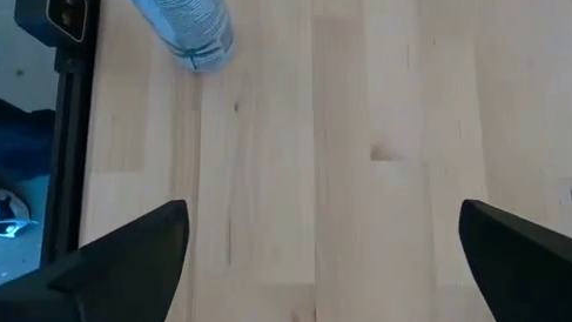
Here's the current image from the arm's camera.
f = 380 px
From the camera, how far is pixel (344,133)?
315 mm

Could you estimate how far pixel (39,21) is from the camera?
279 mm

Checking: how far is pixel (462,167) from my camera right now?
309 mm

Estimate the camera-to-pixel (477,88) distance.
318 mm

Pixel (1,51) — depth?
1210 mm

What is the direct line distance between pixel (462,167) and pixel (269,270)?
177 mm

